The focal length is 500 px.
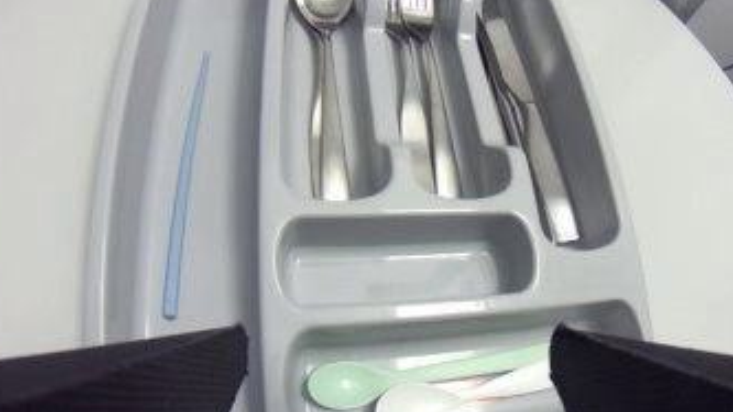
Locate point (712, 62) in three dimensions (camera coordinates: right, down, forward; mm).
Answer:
(364, -155, 424)

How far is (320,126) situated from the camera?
11.79 inches

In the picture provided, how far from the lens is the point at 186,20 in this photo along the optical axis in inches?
12.94

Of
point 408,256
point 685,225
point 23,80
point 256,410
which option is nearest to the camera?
point 256,410

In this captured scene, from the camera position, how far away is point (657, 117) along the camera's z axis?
1.197 ft

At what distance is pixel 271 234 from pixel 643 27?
1.376 feet

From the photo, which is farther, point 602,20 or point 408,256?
point 602,20

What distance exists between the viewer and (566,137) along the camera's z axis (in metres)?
0.306

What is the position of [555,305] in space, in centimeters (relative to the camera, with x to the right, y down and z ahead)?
(9.4, 5.0, 23.4)

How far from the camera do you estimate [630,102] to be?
1.201ft

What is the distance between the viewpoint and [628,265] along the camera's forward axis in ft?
0.814

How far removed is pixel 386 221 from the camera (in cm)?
24.1

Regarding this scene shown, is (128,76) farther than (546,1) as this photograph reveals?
No

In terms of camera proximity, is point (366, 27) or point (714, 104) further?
point (714, 104)

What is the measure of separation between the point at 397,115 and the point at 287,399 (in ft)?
0.616

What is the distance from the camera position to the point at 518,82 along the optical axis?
34.3cm

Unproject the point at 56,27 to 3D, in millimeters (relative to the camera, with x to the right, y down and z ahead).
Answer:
(-241, -136, 314)

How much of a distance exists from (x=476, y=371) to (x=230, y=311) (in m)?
0.132

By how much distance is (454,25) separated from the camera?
329 mm

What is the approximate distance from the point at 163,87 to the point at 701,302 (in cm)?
39.5

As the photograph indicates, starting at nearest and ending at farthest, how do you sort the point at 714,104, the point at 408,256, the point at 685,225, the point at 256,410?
the point at 256,410 → the point at 408,256 → the point at 685,225 → the point at 714,104

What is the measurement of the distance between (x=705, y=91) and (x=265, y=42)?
40.7cm
